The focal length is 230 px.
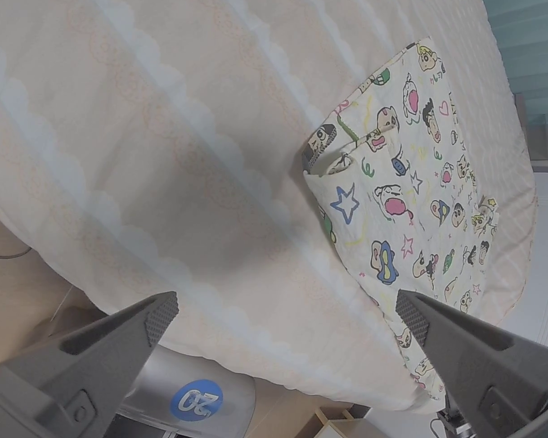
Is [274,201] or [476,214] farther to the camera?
[476,214]

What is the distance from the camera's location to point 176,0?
4.15 inches

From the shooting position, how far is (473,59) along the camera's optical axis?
0.38 meters

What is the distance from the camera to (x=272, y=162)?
0.16 metres

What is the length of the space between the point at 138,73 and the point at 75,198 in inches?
3.12

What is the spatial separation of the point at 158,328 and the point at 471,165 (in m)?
0.54

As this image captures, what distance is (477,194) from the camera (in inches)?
15.92

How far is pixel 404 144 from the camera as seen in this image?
23.3 centimetres

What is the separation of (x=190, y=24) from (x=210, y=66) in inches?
1.31

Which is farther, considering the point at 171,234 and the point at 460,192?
the point at 460,192

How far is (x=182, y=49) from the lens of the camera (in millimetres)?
117

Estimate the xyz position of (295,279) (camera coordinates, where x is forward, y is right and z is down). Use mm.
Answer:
(186, 17, 49)

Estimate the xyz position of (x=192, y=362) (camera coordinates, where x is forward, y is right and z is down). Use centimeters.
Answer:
(36.3, -13.8, 24.6)

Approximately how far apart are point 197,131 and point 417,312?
0.14 metres

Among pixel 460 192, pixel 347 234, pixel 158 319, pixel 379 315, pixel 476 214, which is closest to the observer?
pixel 158 319

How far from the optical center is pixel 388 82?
0.21 m

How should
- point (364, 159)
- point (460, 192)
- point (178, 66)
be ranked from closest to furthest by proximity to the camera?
point (178, 66)
point (364, 159)
point (460, 192)

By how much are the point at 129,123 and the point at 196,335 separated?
0.489ft

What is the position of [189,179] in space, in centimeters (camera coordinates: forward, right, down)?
(13.5, -5.1, -2.3)

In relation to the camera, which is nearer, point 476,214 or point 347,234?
point 347,234

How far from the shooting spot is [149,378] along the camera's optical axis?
30.9 centimetres

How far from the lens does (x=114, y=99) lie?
0.10 meters

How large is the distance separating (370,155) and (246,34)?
0.470 ft
